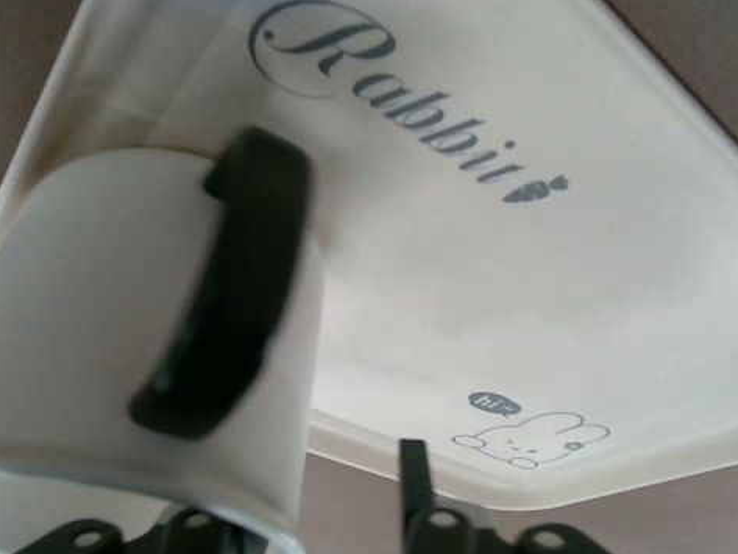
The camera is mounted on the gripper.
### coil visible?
no

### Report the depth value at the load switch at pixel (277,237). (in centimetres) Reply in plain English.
I can't find the load switch in this picture.

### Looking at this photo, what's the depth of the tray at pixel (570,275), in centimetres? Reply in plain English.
Around 18.9 centimetres.

